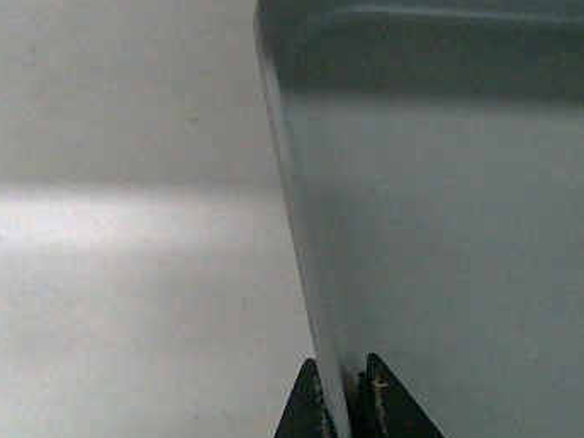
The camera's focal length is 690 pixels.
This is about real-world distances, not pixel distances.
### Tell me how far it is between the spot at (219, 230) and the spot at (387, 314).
13.7 cm

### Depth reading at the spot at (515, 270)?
12.1 cm

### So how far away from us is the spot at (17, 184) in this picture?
23.8 cm

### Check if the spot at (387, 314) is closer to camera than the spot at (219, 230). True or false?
true

